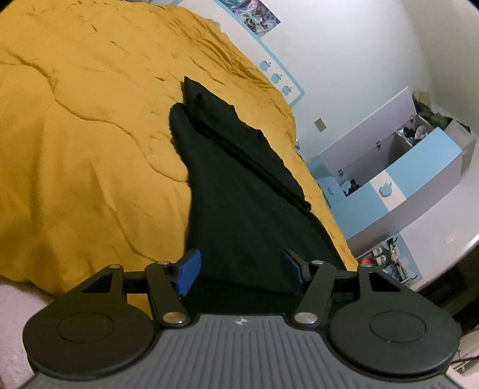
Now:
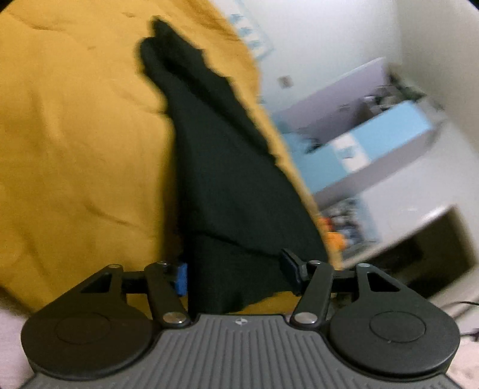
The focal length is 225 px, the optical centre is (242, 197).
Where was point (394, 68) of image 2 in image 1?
[421, 96]
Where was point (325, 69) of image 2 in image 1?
[356, 107]
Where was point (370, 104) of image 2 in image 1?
[405, 138]
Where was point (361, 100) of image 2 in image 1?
[396, 135]
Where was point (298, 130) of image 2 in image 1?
[338, 172]
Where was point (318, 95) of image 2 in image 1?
[352, 135]
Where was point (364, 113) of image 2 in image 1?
[401, 147]
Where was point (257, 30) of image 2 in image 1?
[286, 76]
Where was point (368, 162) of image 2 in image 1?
[404, 197]
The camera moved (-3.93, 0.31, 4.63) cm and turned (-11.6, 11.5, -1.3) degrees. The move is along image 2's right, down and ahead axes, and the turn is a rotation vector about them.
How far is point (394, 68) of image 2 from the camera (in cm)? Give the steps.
In image 1: (421, 96)
Lens distortion: too large to triangulate
Depth: about 216.1 cm
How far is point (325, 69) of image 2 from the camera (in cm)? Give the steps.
In image 1: (356, 107)
Lens distortion: too large to triangulate
Depth: about 216.7 cm
